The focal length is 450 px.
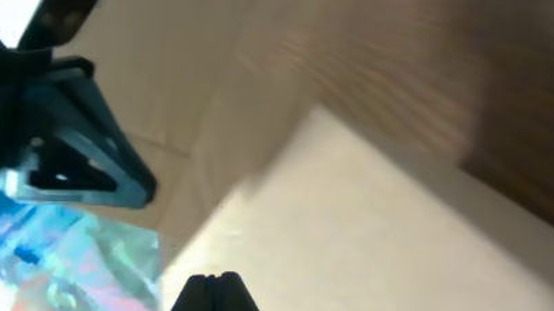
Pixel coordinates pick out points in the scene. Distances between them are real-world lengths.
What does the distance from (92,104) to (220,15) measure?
71.4 centimetres

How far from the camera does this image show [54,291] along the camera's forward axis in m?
1.156

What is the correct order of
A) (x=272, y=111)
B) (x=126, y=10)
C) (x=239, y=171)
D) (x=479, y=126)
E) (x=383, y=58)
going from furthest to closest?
1. (x=126, y=10)
2. (x=239, y=171)
3. (x=272, y=111)
4. (x=383, y=58)
5. (x=479, y=126)

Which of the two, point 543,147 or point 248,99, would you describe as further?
point 248,99

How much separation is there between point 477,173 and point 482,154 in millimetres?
11

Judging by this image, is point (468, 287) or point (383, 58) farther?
point (383, 58)

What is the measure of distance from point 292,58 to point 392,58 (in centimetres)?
23.0

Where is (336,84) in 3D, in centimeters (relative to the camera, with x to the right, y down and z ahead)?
(5.6, -6.9, 43.9)

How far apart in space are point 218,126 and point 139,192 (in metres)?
0.610

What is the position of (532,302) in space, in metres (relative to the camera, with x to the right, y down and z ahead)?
(0.108, 0.062, 0.206)

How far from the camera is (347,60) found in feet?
1.421

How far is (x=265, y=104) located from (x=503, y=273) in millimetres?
433

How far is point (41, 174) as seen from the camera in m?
0.226

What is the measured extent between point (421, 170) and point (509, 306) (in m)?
0.099

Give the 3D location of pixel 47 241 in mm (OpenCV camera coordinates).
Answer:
(-608, 230, 1112)

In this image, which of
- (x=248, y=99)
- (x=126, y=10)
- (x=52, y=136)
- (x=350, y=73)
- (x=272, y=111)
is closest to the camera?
(x=52, y=136)

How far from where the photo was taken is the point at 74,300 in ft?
3.869

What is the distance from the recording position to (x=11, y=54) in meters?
0.221

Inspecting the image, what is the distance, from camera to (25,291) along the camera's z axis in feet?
3.714

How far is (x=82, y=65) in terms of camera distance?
0.265 meters

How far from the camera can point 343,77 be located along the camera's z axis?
0.432 metres

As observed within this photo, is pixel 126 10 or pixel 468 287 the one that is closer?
pixel 468 287

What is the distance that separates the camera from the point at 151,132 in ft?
3.100
